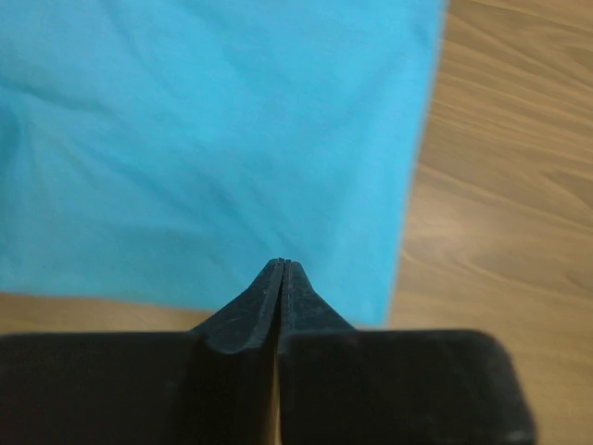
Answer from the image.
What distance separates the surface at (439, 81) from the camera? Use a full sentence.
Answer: In camera coordinates, the surface at (439, 81) has a depth of 267 millimeters.
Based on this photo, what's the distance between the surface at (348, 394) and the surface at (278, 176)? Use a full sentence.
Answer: The direct distance between the surface at (348, 394) and the surface at (278, 176) works out to 200 millimeters.
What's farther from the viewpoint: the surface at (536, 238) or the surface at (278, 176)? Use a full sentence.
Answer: Between the surface at (536, 238) and the surface at (278, 176), the more distant from the lens is the surface at (536, 238).
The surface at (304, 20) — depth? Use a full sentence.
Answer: The camera sees the surface at (304, 20) at a depth of 234 millimeters.
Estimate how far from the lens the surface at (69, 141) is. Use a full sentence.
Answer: The estimated depth of the surface at (69, 141) from the camera is 211 millimeters.
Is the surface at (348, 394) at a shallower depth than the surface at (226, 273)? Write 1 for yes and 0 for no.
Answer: 1
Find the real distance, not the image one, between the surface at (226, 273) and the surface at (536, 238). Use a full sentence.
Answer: Taking depth into account, the surface at (226, 273) and the surface at (536, 238) are 254 millimeters apart.
